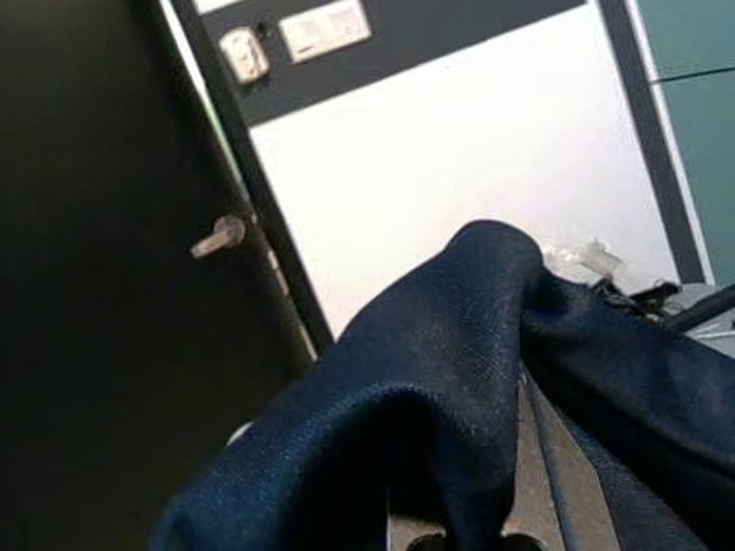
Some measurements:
the spot at [442, 273] camera depth (inches): 4
the spot at [648, 61] distance from lens (inches): 51
depth to the spot at [309, 86] (inches): 46
